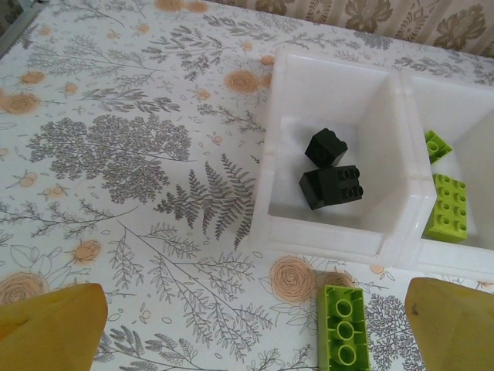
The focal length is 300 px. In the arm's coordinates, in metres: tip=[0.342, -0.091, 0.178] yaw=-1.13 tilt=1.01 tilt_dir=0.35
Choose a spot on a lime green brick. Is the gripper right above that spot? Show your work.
Lime green brick: pixel (438, 148)
Where the gripper would land: (224, 341)
Error right in the picture ≈ 0.225 m
Error up in the picture ≈ 0.187 m
Picture right, in the arm's axes = (cos(yaw), sin(yaw)) = (cos(-1.13), sin(-1.13)) = (0.427, -0.904)
Picture up, in the arm's axes = (-sin(yaw), cos(yaw)) = (0.904, 0.427)
Move = error right × picture right + error up × picture up = 0.225 × (0.427, -0.904) + 0.187 × (0.904, 0.427) = (0.265, -0.124) m
Target = tip + move = (0.342, -0.091) + (0.265, -0.124) = (0.607, -0.215) m
Distance to move = √(0.265² + (-0.124)²) = 0.293 m
Lined up (within 0.02 m)? 0.293 ≥ 0.02, so no
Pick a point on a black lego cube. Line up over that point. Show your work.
Black lego cube: pixel (326, 150)
Where the gripper would land: (224, 341)
Error right in the picture ≈ 0.090 m
Error up in the picture ≈ 0.162 m
Picture right, in the arm's axes = (cos(yaw), sin(yaw)) = (cos(-1.13), sin(-1.13)) = (0.427, -0.904)
Picture up, in the arm's axes = (-sin(yaw), cos(yaw)) = (0.904, 0.427)
Move = error right × picture right + error up × picture up = 0.090 × (0.427, -0.904) + 0.162 × (0.904, 0.427) = (0.185, -0.012) m
Target = tip + move = (0.342, -0.091) + (0.185, -0.012) = (0.527, -0.103) m
Distance to move = √(0.185² + (-0.012)²) = 0.185 m
Lined up before the move (within 0.02 m)? 0.185 ≥ 0.02, so no
